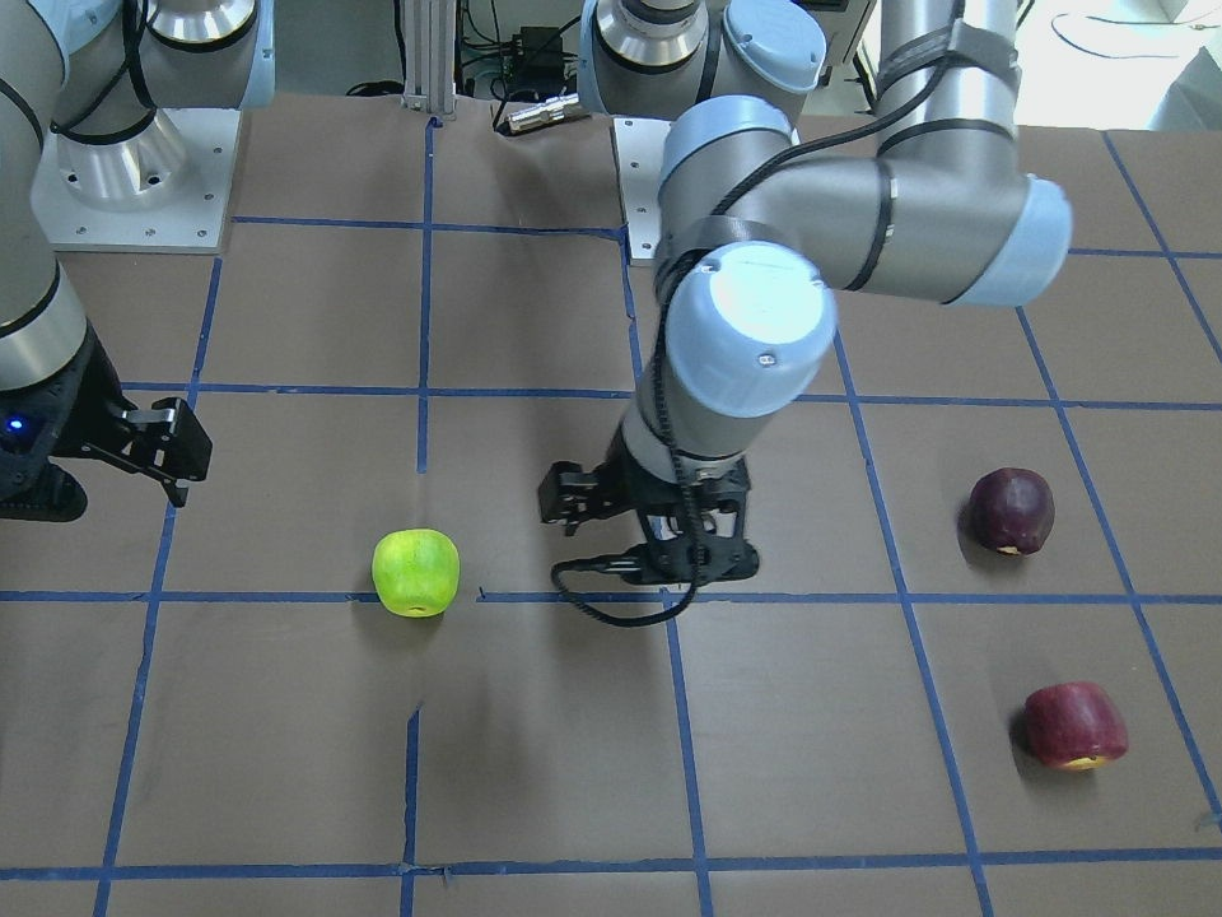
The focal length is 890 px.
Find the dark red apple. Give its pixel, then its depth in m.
(1015, 513), 0.859 m
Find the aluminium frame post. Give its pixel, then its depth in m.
(430, 27), 1.090 m
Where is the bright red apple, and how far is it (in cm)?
(1069, 726), 75.5 cm
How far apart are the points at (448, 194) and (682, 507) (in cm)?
50.3
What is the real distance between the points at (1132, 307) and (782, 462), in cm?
52.9
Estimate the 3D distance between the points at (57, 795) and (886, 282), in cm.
74.5
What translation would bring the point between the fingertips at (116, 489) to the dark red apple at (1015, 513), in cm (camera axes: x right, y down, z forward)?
77.3, 3.0, 23.2
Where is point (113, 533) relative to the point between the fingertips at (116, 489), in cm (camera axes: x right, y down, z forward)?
-10.5, 4.9, 24.3
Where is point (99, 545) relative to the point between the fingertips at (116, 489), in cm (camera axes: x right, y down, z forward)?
-11.6, 6.1, 23.7
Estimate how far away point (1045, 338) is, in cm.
104.9
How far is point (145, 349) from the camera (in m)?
0.983
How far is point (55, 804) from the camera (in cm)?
74.5
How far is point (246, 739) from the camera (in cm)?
77.9
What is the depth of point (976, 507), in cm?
88.5
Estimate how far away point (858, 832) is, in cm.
76.7
